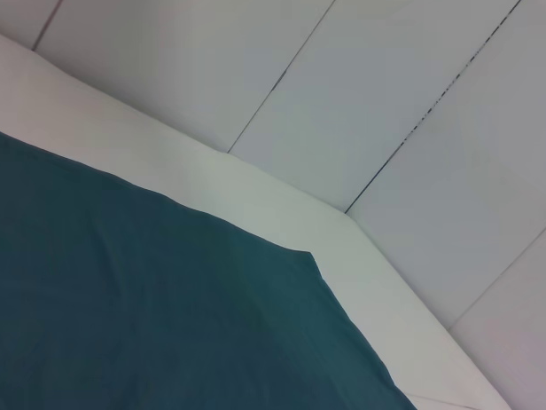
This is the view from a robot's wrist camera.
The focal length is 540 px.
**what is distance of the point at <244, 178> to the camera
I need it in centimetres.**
~98.6 cm

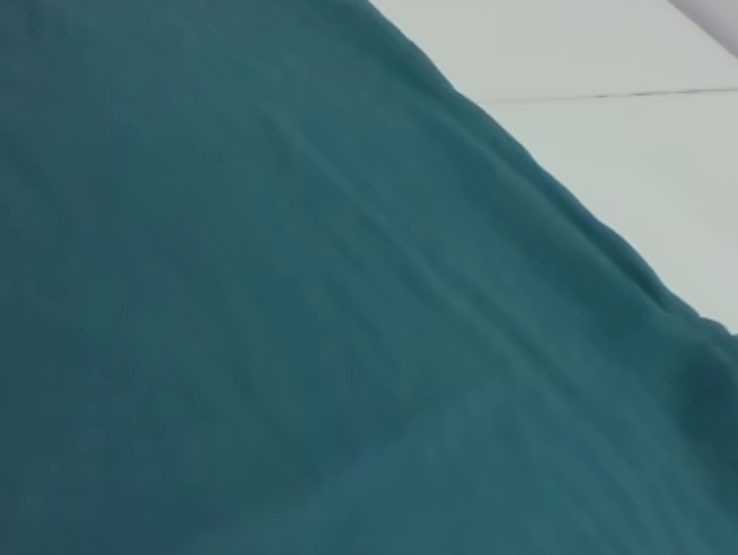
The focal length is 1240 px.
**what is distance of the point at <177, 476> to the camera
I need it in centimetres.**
~33.4 cm

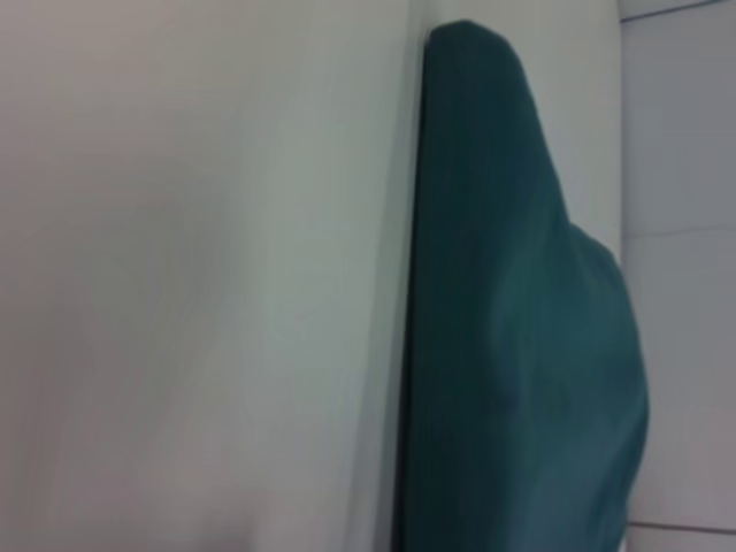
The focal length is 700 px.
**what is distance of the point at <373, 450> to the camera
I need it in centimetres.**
~24.2 cm

